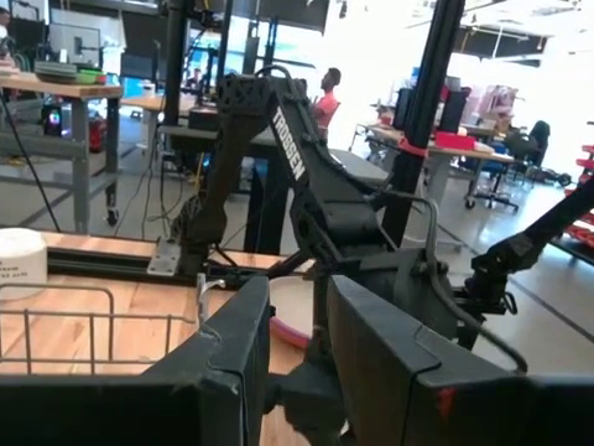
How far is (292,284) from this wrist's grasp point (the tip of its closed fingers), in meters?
0.674

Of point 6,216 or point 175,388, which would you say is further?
point 6,216

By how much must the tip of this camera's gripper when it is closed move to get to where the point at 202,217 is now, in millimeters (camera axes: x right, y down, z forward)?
(-165, -30, 574)

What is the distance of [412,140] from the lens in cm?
72.3

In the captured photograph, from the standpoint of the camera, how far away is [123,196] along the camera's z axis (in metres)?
3.435

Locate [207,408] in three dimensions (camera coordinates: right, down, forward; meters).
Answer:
(-0.009, 0.019, 0.040)

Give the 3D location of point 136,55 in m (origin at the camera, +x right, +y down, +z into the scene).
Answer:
(-1.937, -2.027, 4.687)

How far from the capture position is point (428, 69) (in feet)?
2.236

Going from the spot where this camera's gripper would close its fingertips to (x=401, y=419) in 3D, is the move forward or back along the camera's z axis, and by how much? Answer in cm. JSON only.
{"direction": "back", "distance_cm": 4.6}

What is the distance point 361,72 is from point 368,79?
0.120 meters

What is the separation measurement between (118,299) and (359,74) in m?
4.996

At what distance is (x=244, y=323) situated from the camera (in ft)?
0.249

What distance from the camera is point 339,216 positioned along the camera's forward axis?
1.232 feet

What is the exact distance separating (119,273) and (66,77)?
1.793m

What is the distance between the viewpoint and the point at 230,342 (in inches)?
2.67

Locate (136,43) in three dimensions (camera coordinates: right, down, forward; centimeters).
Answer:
(-192.1, -214.4, 464.8)

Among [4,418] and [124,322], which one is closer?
[4,418]

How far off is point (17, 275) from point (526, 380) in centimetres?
71.7

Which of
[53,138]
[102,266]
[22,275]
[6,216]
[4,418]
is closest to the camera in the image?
[4,418]

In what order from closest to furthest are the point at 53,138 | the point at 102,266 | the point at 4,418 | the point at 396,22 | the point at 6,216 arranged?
the point at 4,418
the point at 102,266
the point at 53,138
the point at 6,216
the point at 396,22

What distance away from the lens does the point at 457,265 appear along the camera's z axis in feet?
10.846

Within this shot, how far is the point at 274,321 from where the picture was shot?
62.1cm

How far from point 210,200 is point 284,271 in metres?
0.212

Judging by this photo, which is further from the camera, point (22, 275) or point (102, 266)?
point (102, 266)

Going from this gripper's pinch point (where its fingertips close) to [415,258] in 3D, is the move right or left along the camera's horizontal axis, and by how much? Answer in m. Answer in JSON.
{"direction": "right", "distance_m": 0.091}

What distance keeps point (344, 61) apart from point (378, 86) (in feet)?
1.706

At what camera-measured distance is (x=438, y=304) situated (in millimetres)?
318
